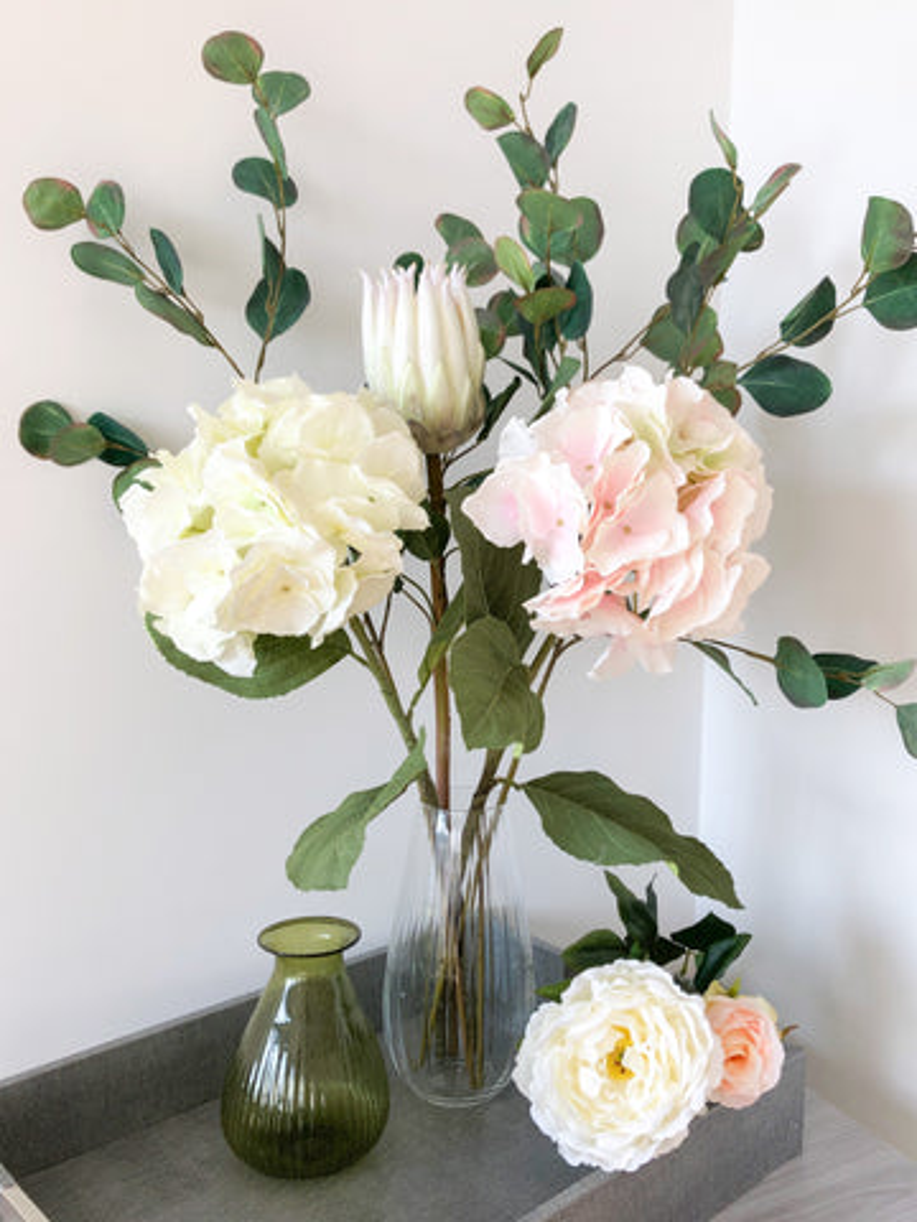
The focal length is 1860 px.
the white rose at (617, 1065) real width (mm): 116
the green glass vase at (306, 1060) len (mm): 163
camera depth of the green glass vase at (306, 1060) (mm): 1157
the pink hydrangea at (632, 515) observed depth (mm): 1009
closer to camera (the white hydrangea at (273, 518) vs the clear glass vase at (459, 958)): white hydrangea
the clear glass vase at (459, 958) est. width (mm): 93
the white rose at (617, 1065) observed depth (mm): 1139
